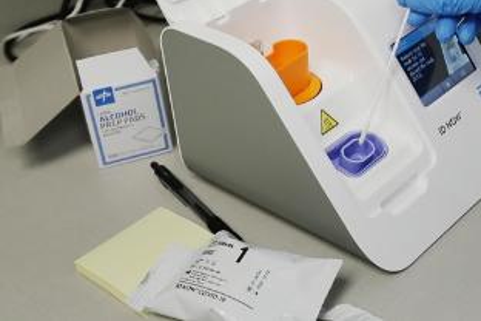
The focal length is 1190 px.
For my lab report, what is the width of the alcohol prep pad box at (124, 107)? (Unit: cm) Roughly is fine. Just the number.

6

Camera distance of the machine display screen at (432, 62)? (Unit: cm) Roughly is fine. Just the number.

89

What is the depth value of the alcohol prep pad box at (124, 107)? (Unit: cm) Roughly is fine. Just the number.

91

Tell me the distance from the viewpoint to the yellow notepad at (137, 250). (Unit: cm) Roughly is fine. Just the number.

85

